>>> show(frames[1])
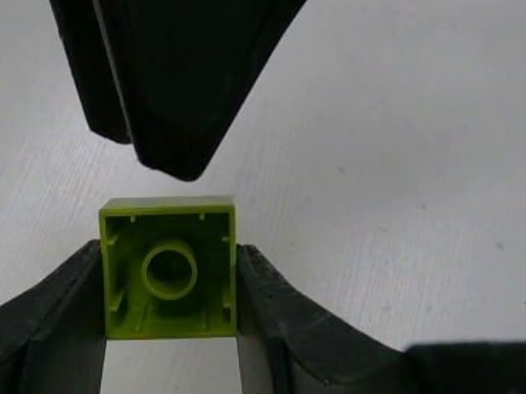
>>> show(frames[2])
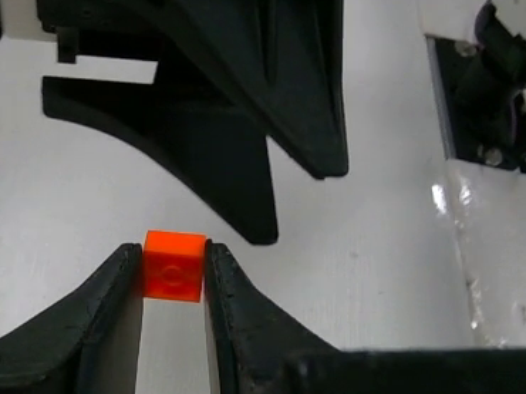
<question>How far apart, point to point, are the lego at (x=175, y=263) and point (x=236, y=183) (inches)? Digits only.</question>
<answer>4.0</answer>
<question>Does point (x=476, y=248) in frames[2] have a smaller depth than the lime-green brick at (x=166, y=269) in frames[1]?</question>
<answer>No.</answer>
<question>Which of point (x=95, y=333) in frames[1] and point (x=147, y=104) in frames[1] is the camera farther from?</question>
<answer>point (x=95, y=333) in frames[1]</answer>
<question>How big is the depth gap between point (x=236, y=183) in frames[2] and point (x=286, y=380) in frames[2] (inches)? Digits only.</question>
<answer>8.0</answer>
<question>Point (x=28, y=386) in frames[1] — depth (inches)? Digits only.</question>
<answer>2.8</answer>
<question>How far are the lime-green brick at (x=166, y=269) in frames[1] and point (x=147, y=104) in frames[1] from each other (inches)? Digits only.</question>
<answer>2.3</answer>
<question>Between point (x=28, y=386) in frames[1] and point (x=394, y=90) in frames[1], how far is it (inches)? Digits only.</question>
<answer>16.0</answer>
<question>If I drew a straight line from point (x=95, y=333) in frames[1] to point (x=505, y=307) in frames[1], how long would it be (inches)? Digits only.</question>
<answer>13.8</answer>
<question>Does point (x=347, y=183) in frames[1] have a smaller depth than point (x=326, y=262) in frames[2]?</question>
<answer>Yes.</answer>
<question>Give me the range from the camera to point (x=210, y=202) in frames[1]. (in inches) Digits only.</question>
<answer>5.5</answer>
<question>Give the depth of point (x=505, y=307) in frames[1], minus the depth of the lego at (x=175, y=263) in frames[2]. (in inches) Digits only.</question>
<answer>10.3</answer>
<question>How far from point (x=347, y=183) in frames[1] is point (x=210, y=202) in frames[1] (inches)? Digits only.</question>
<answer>10.8</answer>
